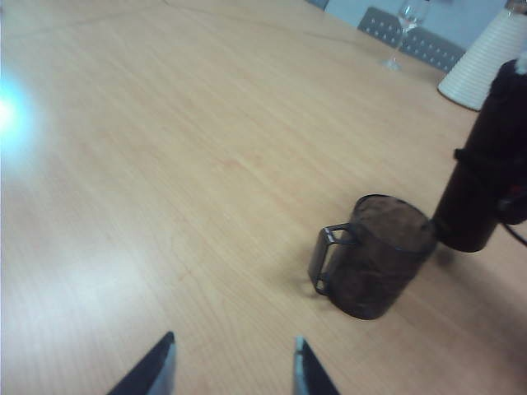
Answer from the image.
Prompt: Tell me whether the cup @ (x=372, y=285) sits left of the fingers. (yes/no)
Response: No

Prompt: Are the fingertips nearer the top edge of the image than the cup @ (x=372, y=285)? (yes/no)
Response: No.

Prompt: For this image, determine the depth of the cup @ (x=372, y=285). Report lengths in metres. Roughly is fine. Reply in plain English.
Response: 0.33 meters or so.

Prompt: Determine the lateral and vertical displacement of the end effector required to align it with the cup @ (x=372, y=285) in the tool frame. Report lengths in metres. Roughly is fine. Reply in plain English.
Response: You'd move 0.11 meters to the right and 0.04 meters down.

